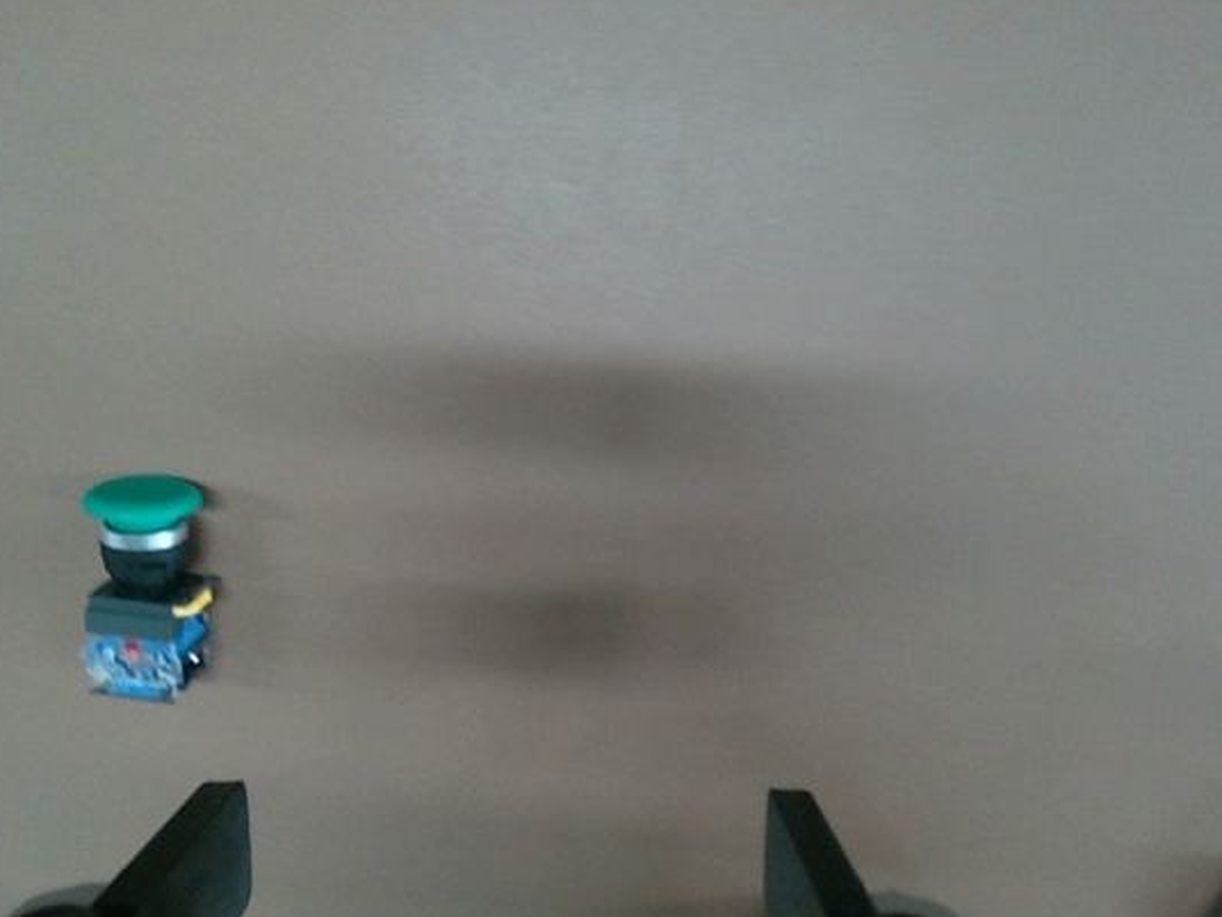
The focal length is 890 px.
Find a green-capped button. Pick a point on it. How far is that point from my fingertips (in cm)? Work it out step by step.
Where the fingertips would meet: at (515, 811), depth ≈ 16.4 cm
Green-capped button: at (140, 502), depth ≈ 30.4 cm
Forward = object depth − fingertip depth = 30.4 − 16.4 = 14.0 cm
Right of the fingertips ≈ -13.9 cm
Down from the fingertips ≈ -5.5 cm
Straight-line distance = √(forward² + right² + down²) = √(14.0² + (-13.9)² + (-5.5)²) = 20.5 cm
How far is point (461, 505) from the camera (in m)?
0.325
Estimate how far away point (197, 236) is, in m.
0.306
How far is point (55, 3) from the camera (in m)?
0.289
